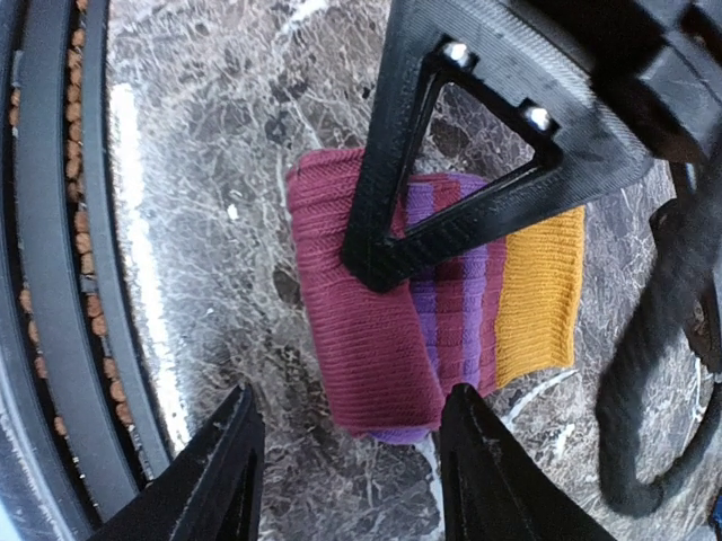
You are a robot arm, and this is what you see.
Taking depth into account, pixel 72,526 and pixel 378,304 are 15.3 cm apart.
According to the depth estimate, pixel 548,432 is 16.0 cm from the camera.
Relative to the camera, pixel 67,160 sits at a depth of 11.2 cm.
